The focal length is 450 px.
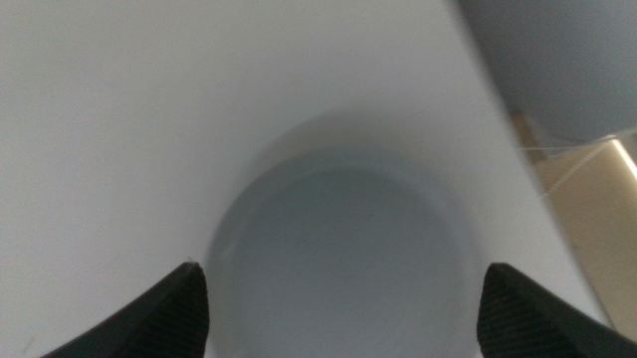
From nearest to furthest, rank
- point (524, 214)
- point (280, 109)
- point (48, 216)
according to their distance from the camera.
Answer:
point (524, 214), point (280, 109), point (48, 216)

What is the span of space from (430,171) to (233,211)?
0.14 metres

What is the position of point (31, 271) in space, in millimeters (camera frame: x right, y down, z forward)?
(-211, 68, 340)

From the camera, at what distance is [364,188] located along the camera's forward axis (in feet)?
1.01

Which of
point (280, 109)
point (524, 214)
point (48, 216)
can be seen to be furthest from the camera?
point (48, 216)

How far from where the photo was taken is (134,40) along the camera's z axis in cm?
34.3

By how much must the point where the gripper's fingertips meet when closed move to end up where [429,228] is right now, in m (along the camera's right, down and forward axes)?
(0.071, -0.001, 0.180)

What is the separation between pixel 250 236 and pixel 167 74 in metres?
0.14

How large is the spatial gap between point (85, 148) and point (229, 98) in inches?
4.63

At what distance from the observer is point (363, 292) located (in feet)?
0.99

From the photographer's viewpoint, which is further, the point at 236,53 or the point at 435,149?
the point at 236,53

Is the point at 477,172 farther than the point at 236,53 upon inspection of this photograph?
No

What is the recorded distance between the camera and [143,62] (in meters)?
0.34

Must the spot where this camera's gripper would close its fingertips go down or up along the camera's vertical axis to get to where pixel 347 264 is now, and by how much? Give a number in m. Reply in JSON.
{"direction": "down", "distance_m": 0.024}

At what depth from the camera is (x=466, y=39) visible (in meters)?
0.31

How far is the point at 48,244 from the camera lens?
0.34 metres

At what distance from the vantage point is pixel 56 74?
1.149 ft

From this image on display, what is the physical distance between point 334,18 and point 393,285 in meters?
0.19

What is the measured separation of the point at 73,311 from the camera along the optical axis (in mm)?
332

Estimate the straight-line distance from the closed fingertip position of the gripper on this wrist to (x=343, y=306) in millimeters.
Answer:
192

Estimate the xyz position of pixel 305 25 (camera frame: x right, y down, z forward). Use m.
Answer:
(-0.005, -0.112, 0.323)

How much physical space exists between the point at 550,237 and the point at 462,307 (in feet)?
0.24

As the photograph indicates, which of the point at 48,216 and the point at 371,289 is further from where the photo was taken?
the point at 48,216

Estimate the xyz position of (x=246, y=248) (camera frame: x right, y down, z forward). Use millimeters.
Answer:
(-46, 47, 316)

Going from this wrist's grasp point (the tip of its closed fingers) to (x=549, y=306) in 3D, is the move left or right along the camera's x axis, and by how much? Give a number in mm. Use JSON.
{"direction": "right", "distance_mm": 41}

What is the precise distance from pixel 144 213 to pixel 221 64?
0.403 ft

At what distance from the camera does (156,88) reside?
0.34m
